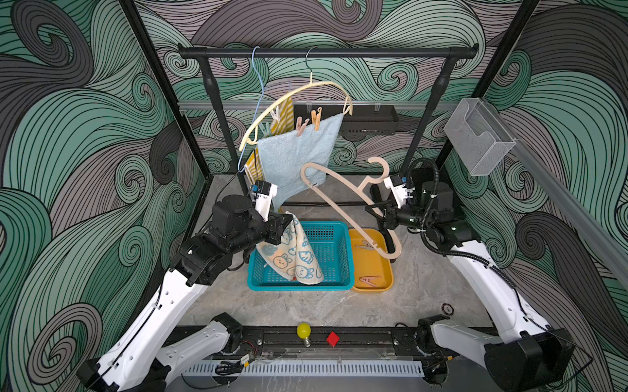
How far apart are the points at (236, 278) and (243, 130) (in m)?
0.639
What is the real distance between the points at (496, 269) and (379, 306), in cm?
45.6
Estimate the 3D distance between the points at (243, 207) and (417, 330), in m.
0.613
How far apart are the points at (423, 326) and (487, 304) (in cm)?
27.8
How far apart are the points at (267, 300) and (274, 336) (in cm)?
11.8
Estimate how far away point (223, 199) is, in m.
0.461
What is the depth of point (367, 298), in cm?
84.4
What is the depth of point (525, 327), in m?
0.391
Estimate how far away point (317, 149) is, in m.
0.775
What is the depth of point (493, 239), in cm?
88.3
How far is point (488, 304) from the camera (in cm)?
44.7
